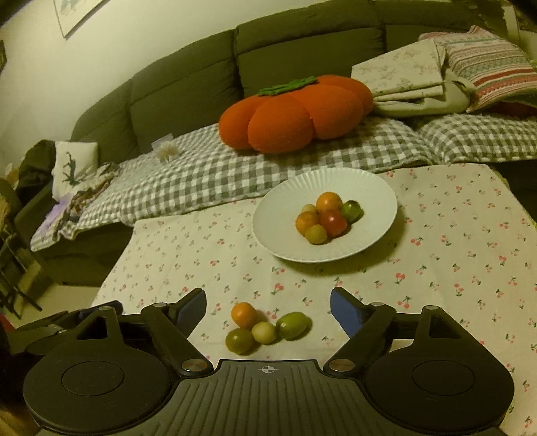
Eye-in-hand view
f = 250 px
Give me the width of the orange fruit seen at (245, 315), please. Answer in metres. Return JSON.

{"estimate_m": 0.031}

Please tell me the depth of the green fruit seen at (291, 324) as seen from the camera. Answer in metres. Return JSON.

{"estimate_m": 0.244}

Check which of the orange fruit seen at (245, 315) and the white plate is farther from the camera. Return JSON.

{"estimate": "white plate"}

